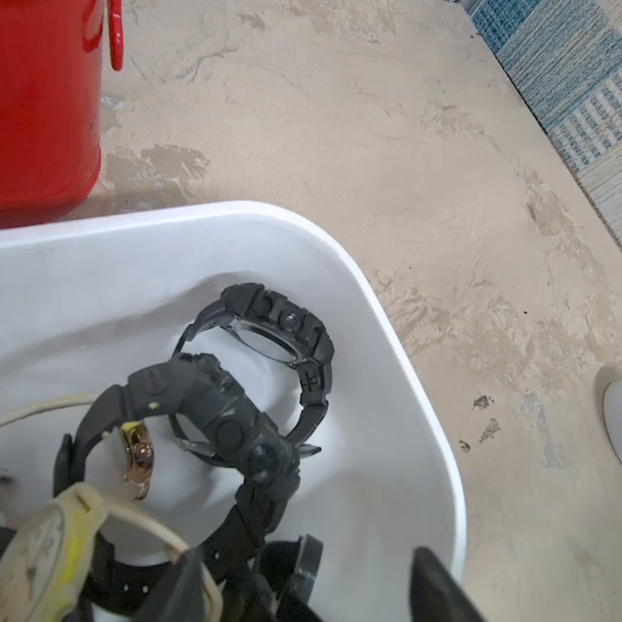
<question>Assuming grippers parked at each side edge of the image and the closer one picks things up, will the right gripper pick up the cream watch seen at (35, 573)?</question>
<answer>no</answer>
<question>Which side edge, left or right, would the cream watch seen at (35, 573) leave the frame through if it took the shortest horizontal path out?</question>
<answer>left</answer>
